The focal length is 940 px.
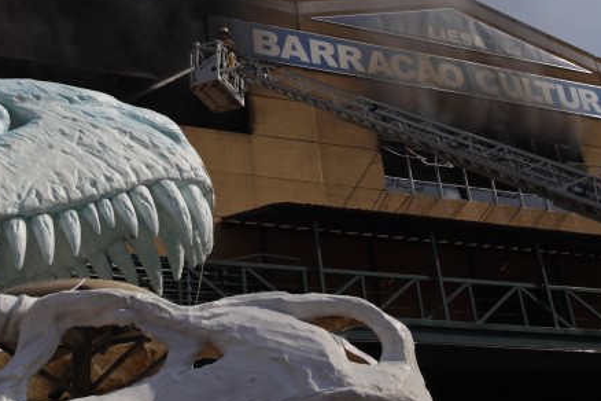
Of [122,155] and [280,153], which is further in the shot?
[280,153]

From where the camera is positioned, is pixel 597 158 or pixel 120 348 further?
pixel 597 158

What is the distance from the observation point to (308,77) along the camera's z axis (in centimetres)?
1517

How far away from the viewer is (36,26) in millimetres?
13420

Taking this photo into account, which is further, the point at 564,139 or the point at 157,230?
the point at 564,139

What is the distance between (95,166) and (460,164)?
11.8 metres

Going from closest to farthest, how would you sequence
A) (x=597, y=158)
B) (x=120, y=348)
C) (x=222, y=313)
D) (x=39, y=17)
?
1. (x=222, y=313)
2. (x=120, y=348)
3. (x=39, y=17)
4. (x=597, y=158)

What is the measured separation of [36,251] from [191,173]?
2.30 ft

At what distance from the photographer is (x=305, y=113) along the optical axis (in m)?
15.1

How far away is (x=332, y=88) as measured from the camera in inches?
584

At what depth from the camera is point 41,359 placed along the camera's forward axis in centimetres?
249

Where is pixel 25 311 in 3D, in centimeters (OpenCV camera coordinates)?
(-73, 29, 257)

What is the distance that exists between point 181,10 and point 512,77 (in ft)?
21.0

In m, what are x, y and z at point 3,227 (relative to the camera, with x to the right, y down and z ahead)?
(-1.02, 0.09, 3.32)

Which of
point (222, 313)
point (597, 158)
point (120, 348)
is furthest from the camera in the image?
point (597, 158)

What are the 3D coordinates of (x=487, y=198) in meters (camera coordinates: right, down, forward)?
(3.24, -0.03, 16.19)

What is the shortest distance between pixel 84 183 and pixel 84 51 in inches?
420

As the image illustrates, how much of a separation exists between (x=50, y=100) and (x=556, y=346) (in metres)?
8.69

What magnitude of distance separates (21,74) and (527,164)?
7734 millimetres

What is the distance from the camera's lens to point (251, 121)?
47.5 feet

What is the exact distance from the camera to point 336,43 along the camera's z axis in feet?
53.3

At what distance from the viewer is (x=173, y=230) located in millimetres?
3697

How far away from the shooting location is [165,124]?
3.99 meters
